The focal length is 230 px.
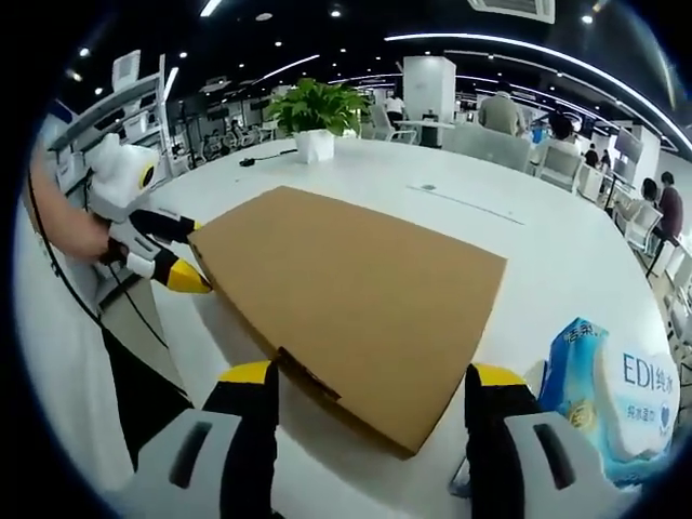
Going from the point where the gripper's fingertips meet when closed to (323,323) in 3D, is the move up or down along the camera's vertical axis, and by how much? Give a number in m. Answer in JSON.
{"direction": "up", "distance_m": 0.021}

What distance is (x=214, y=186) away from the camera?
0.70 meters

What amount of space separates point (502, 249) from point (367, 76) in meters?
7.02

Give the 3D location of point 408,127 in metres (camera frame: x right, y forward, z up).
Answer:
(0.709, 3.169, 2.243)

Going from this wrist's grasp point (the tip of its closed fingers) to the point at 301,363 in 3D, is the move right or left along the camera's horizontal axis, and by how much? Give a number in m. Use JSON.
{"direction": "left", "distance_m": 0.045}

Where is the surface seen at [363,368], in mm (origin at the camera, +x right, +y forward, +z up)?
(0, 102, -50)

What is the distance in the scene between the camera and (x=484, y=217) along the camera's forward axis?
41.6 cm

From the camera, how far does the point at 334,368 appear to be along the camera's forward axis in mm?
104

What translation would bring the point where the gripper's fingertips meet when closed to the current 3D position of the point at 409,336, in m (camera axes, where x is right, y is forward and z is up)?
(0.012, -0.013, 0.018)

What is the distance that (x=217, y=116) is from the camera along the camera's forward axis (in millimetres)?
4497

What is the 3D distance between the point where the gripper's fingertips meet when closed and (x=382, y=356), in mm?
23

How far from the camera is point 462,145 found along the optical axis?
3.594 ft

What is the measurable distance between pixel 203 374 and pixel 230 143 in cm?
688.3

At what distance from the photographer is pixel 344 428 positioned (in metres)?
0.15

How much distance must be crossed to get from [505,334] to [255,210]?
1.018 feet

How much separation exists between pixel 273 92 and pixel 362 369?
7870mm

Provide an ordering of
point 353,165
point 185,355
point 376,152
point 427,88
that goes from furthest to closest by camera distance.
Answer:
point 427,88 → point 376,152 → point 353,165 → point 185,355

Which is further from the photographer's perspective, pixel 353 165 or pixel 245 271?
pixel 353 165

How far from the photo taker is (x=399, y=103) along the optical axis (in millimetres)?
4556

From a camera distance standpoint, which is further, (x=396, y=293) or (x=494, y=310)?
(x=494, y=310)

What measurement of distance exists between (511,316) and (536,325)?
3.8cm

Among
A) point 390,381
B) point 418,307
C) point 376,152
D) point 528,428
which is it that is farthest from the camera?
point 376,152

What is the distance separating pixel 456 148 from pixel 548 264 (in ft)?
3.56

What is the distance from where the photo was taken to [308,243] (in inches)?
7.09

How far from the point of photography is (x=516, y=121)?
5.677ft

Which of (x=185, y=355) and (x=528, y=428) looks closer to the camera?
(x=528, y=428)

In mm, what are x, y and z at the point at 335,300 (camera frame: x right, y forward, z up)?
(-18, 140, -22)
